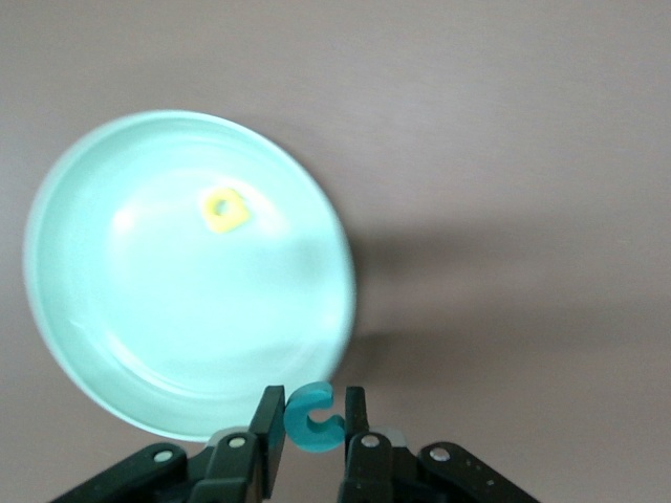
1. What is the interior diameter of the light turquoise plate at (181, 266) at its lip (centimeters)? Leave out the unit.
18
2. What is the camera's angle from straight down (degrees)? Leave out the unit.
12
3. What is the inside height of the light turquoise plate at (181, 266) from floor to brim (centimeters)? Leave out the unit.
2
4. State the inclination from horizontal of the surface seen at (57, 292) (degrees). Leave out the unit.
31
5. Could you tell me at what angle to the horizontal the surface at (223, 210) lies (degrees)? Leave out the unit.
3
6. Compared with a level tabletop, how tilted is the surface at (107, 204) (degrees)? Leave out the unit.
18
